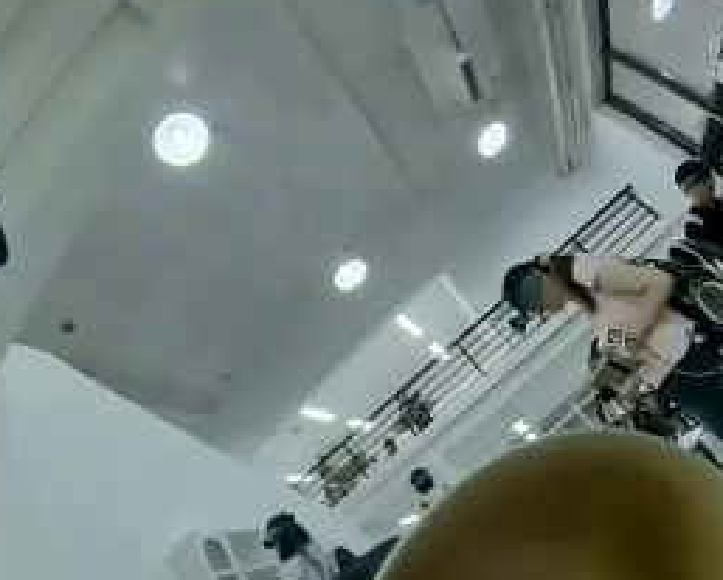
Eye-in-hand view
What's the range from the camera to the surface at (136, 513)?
Its depth is about 2490 mm.
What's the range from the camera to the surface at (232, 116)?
Its depth is about 4692 mm.
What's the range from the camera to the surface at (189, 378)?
Its depth is about 6488 mm.
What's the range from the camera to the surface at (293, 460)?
Its depth is about 7133 mm.
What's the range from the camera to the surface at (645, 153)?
Its depth is about 5271 mm.
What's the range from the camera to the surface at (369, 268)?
Its depth is about 6945 mm.
